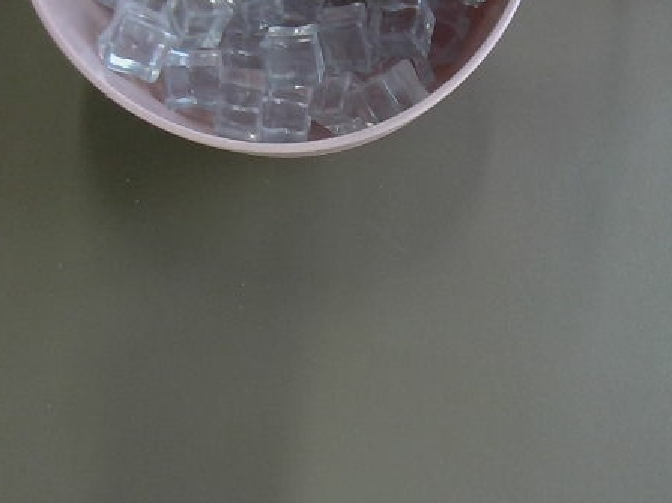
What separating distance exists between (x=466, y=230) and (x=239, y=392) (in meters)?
0.138

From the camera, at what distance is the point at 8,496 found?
34.4 centimetres

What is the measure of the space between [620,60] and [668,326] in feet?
0.452

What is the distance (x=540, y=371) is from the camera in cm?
33.6

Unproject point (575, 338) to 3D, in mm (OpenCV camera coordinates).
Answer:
(119, 43, 336)

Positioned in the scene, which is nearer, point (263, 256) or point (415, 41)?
point (415, 41)

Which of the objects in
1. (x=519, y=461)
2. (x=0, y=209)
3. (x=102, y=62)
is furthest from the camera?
(x=0, y=209)

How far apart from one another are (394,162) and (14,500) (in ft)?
0.810

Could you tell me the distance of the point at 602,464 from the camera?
0.329 m

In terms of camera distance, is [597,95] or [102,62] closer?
[102,62]

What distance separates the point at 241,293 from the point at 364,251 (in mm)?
64

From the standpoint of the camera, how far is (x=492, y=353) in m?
0.338

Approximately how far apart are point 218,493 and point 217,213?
0.136 meters

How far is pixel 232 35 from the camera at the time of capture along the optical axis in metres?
0.304

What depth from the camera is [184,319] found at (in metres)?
0.348

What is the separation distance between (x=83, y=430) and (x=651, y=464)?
27.8 cm

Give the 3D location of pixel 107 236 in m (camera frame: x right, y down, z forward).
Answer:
(-0.113, -0.007, 0.354)

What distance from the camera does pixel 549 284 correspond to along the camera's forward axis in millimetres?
340

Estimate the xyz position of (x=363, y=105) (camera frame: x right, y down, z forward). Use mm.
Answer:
(11, -61, 291)

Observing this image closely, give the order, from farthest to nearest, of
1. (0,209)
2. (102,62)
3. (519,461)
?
(0,209)
(519,461)
(102,62)

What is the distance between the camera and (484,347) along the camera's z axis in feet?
1.110

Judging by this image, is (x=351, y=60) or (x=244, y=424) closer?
(x=351, y=60)

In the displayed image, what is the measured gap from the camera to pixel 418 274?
1.128 feet
